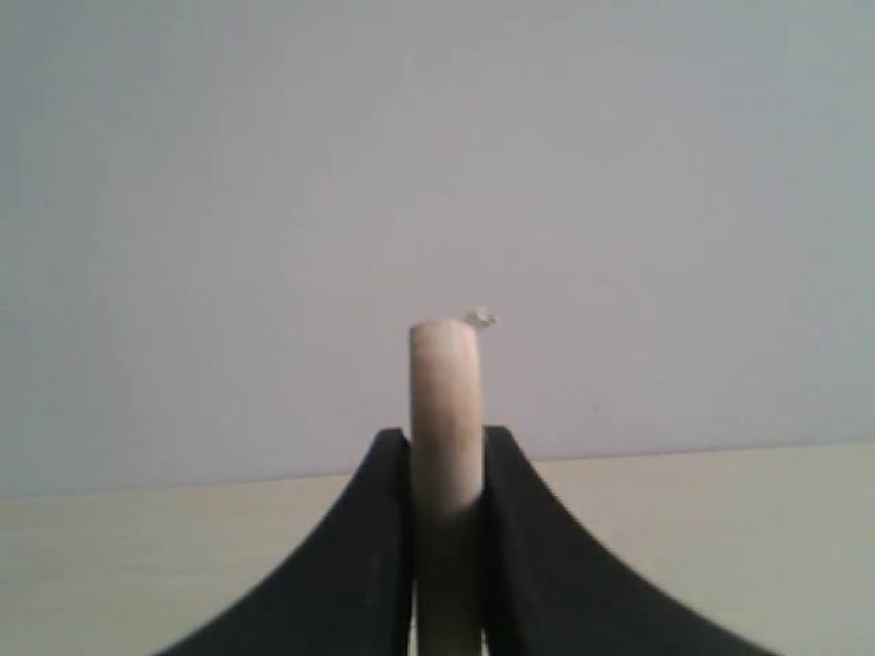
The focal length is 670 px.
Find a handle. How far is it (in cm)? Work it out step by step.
Pixel: (446, 397)
Edge pixels: (412, 487), (483, 486)
Size in pixels = sqrt((483 - 412)**2 + (487 - 486)**2) = 71 px
Physical size ~ 1.0 cm
Distance from the camera = focal length * physical size / size in pixels = 670 * 1.0 / 71 = 9.4 cm
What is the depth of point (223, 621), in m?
0.065
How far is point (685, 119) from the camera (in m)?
0.445
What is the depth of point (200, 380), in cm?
51.2
